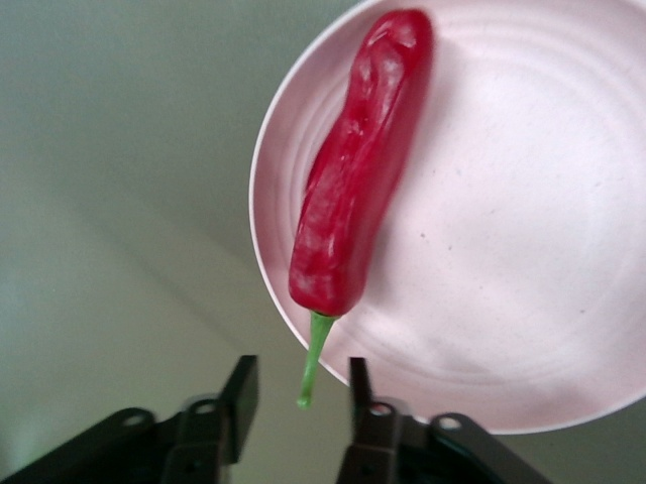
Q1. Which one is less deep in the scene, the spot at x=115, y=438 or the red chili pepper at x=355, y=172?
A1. The spot at x=115, y=438

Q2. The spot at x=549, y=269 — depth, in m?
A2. Roughly 0.169 meters

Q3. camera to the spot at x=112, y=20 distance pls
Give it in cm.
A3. Roughly 24.6 centimeters

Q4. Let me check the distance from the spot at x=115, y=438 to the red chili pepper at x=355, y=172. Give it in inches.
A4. Roughly 4.8 inches

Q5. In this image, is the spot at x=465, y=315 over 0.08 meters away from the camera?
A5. Yes

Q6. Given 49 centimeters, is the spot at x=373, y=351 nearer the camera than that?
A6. Yes

